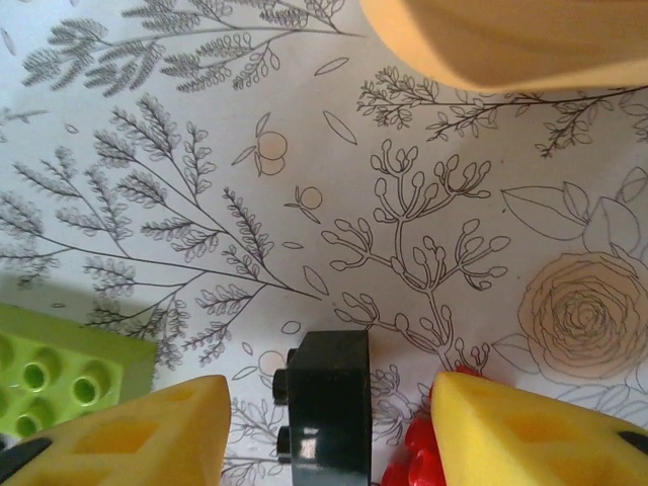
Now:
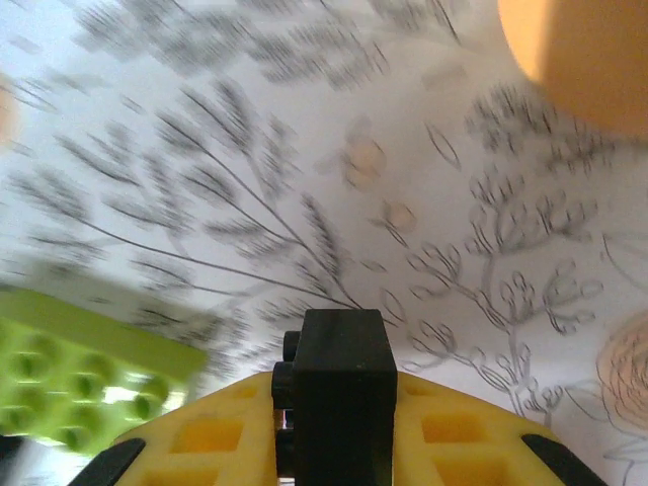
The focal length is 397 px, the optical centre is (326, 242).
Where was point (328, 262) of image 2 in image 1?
[252, 247]
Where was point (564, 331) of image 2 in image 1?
[480, 287]
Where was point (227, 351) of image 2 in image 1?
[173, 341]
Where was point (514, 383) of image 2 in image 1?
[441, 344]
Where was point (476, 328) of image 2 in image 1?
[396, 294]
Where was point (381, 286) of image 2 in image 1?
[302, 263]
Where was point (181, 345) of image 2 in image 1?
[132, 339]
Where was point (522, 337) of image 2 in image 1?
[442, 298]
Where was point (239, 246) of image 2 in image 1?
[172, 241]
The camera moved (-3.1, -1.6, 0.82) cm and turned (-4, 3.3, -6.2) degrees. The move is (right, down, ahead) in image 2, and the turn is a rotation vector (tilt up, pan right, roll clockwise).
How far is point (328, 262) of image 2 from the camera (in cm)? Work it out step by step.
Same point in image 1: (252, 247)
Lens distortion: small
With the camera's turn undone = (252, 247) rotated by (4, -3.3, 6.2) degrees = (229, 210)
Parallax in x = 229 - 328 = -99 px
Pixels from centre = 229 - 326 = -97 px
Depth = (focal length × move right - pixels from centre × move ahead) / parallax = (397 × (-3.1) - (-97) × 0.82) / (-99) = (-1230.7 - (-79.54)) / (-99) = -1151.16 / (-99) = 11.6 cm
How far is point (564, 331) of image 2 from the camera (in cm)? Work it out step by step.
Same point in image 1: (480, 287)
Lens distortion: small
With the camera's turn undone = (480, 287) rotated by (4, -3.3, 6.2) degrees = (449, 273)
Parallax in x = 449 - 564 = -115 px
Pixels from centre = 449 - 326 = 123 px
Depth = (focal length × move right - pixels from centre × move ahead) / parallax = (397 × (-3.1) - 123 × 0.82) / (-115) = (-1230.7 - 100.86) / (-115) = -1331.56 / (-115) = 11.6 cm
